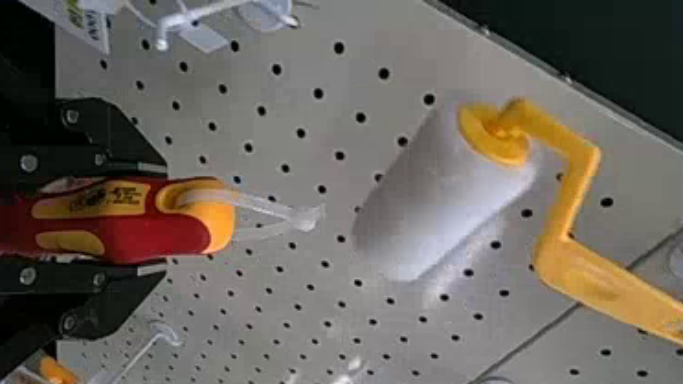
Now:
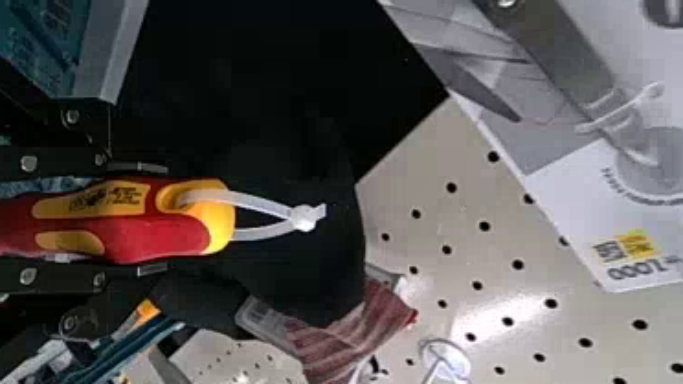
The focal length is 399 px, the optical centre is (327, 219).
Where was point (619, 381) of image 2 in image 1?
[285, 168]
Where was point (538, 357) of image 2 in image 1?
[237, 179]
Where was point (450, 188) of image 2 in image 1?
[107, 66]
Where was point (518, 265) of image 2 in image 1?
[179, 107]
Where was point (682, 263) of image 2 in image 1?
out of view
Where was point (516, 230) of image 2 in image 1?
[157, 76]
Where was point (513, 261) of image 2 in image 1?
[172, 105]
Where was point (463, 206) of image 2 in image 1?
[119, 76]
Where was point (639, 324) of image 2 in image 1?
[262, 110]
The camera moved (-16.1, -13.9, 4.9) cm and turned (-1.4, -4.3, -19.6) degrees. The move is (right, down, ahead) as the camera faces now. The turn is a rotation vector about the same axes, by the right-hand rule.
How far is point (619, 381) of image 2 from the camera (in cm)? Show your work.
Match in image 1: (285, 168)
Lens distortion: small
Corrected for the turn = (285, 168) rotated by (1.4, 4.3, 19.6) degrees = (336, 152)
Shift in x = 336 − 619 = -283 px
Pixels from centre = 336 − 327 = 9 px
Depth = (focal length × move right − pixels from centre × move ahead) ÷ shift = (399 × (-16.1) − 9 × 4.9) ÷ (-283) = (-6423.9 − 44.1) ÷ (-283) = -6468 ÷ (-283) = 22.9 cm
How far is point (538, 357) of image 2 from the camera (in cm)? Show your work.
Match in image 1: (237, 179)
Lens distortion: small
Corrected for the turn = (237, 179) rotated by (1.4, 4.3, 19.6) degrees = (287, 147)
Shift in x = 287 − 538 = -251 px
Pixels from centre = 287 − 327 = -40 px
Depth = (focal length × move right − pixels from centre × move ahead) ÷ shift = (399 × (-16.1) − (-40) × 4.9) ÷ (-251) = (-6423.9 − (-196)) ÷ (-251) = -6227.9 ÷ (-251) = 24.8 cm
